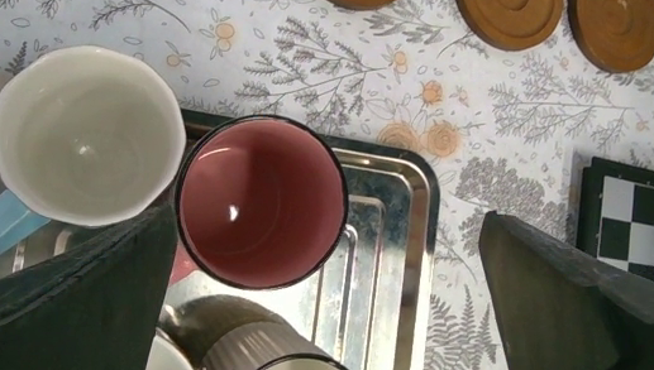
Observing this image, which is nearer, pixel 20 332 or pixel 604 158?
pixel 20 332

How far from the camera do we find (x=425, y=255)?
0.422 meters

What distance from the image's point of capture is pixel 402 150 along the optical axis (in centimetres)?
41.7

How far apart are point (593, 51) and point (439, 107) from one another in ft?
0.561

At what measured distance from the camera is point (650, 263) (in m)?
0.488

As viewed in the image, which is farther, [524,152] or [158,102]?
[524,152]

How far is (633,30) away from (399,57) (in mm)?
254

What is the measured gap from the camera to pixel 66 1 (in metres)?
0.347

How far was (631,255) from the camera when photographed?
0.480m

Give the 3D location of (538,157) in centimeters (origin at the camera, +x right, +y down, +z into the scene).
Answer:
(18.6, -2.5, 47.3)

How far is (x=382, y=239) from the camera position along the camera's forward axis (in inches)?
16.45

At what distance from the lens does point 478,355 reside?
1.470ft

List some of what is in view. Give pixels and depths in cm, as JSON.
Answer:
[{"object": "tray", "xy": [390, 241], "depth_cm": 42.0}]

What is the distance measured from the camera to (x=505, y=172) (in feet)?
1.512

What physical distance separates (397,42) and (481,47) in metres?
0.080

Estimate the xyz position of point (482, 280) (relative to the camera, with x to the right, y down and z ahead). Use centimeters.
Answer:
(12.9, 7.9, 45.1)

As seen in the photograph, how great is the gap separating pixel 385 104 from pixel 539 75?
15.7 cm

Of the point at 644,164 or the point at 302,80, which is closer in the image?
the point at 302,80
